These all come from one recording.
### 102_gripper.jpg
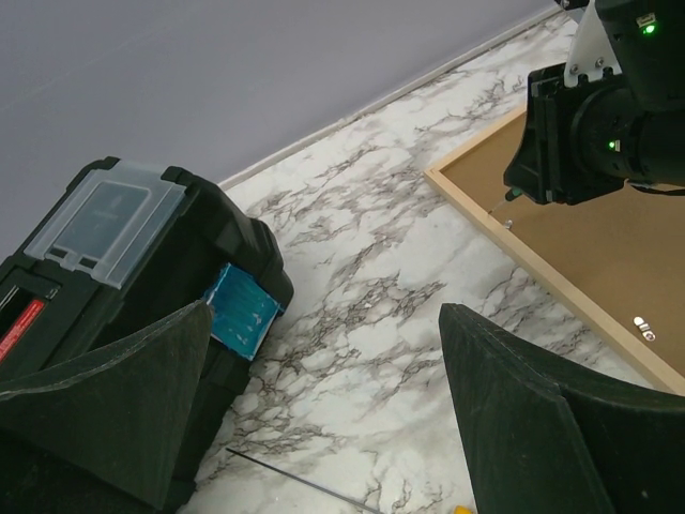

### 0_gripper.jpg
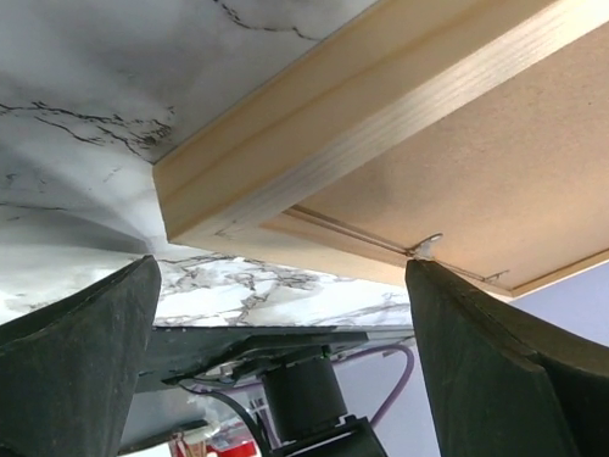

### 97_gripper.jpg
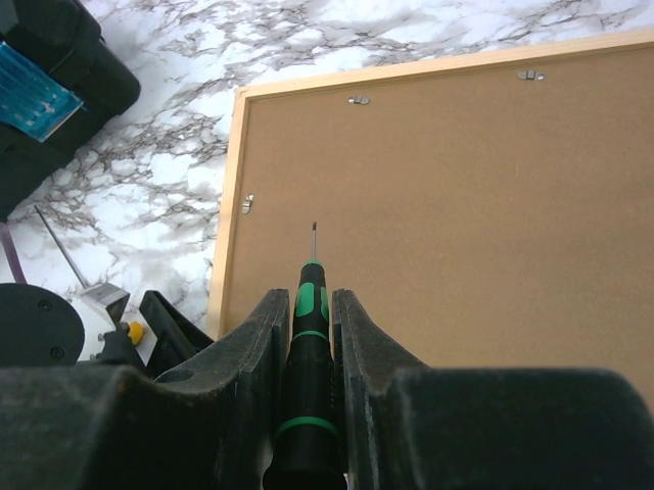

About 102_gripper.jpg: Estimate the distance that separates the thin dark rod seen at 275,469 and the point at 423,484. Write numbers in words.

Fifteen centimetres

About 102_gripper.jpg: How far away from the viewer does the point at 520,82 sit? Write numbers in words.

Sixty centimetres

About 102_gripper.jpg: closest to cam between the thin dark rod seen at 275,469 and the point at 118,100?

The thin dark rod seen at 275,469

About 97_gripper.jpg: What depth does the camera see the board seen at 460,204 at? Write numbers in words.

Thirty-five centimetres

